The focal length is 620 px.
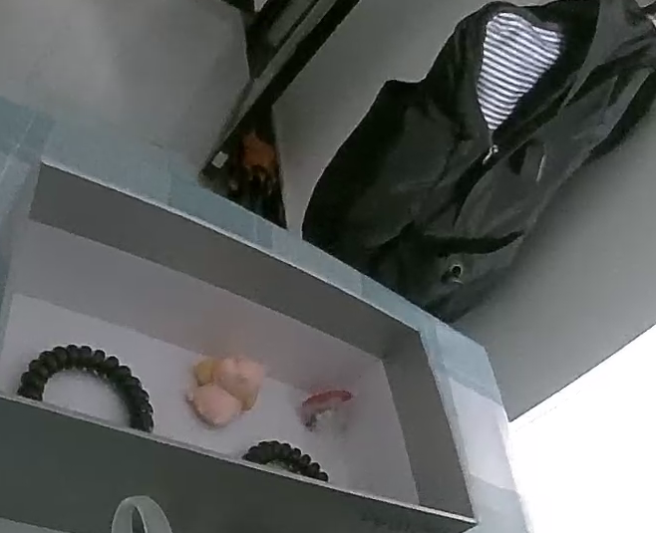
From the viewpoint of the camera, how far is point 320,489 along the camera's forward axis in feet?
0.549

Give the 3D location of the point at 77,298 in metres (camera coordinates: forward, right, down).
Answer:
(0.221, -0.095, 0.010)

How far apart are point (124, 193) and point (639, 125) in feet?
1.900

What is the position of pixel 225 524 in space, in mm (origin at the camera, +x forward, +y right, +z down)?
(174, -29, 78)

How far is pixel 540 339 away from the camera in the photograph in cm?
58.5

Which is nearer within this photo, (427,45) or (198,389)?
(198,389)

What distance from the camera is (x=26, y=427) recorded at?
0.124m

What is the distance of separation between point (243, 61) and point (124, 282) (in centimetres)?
183.2

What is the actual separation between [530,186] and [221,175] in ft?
2.438

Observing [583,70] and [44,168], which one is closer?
[44,168]

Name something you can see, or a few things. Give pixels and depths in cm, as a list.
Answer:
- grey box (199, 470): 14.9 cm

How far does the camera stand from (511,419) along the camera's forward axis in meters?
0.568

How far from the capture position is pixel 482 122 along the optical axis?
21.88 inches

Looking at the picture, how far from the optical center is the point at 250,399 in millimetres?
246

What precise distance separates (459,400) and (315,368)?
0.158 meters

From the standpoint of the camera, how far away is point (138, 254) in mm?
216

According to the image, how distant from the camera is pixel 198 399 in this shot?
233mm

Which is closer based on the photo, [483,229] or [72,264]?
[72,264]
